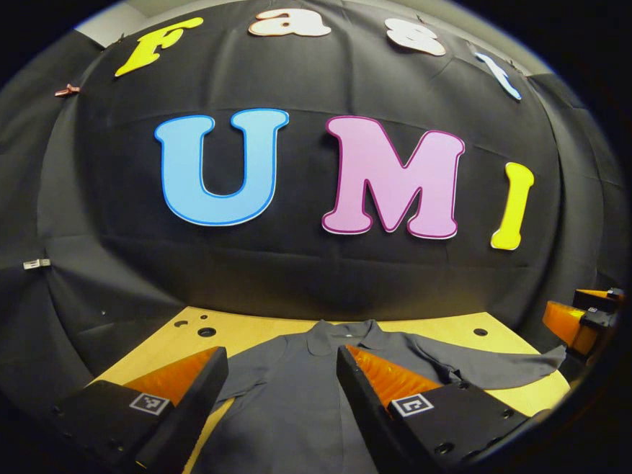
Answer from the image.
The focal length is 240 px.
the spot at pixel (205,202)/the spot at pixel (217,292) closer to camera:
The spot at pixel (205,202)
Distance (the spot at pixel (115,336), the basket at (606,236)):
Not found
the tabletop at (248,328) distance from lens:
56.6 centimeters
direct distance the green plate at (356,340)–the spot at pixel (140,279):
Can't see any green plate
